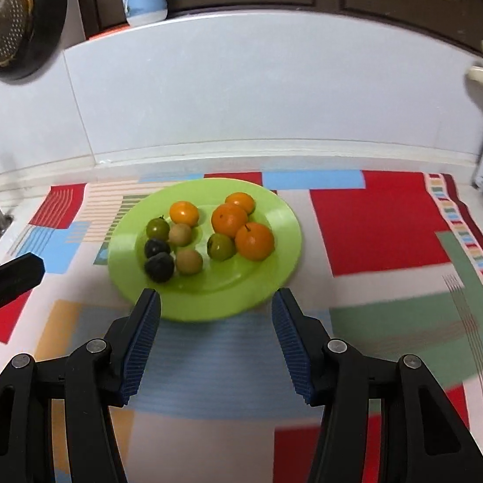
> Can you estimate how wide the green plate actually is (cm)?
21.2
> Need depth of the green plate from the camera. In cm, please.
25.1
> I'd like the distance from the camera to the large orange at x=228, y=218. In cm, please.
28.8
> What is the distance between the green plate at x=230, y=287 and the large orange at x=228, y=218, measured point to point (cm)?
7.5
